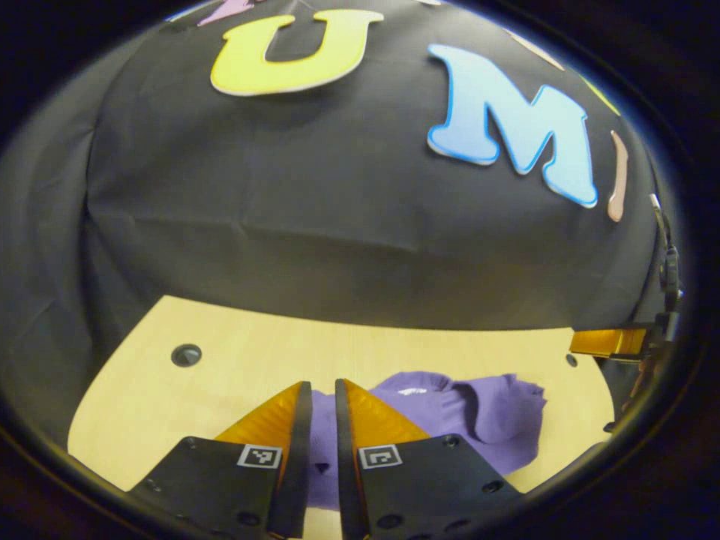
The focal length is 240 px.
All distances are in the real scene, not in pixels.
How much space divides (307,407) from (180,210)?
0.467 meters

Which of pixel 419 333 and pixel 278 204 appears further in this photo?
pixel 419 333

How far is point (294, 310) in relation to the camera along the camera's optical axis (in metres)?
0.455

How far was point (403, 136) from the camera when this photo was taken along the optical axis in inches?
12.14

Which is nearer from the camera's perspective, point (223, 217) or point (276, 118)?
point (276, 118)

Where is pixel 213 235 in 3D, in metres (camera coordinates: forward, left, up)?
(0.381, 0.273, 0.077)

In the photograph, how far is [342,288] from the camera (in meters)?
0.429

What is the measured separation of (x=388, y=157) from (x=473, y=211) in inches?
6.69

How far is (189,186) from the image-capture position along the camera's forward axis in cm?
33.7

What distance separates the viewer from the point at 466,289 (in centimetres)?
43.2

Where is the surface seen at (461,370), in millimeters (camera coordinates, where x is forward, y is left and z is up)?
(369, -192, -204)

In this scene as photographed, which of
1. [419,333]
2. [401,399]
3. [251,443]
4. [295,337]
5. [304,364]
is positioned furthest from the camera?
[419,333]

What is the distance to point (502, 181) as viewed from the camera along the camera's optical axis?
1.067ft

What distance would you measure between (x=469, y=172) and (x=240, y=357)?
1.622ft

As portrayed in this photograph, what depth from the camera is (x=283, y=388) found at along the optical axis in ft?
0.942

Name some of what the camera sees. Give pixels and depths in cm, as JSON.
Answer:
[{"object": "purple ribbed garment", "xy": [446, 417], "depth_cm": 25.4}, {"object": "pale wooden table", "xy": [162, 397], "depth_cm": 19.9}]

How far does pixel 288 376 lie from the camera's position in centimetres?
31.1

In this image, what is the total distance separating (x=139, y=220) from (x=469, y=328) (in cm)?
81.9
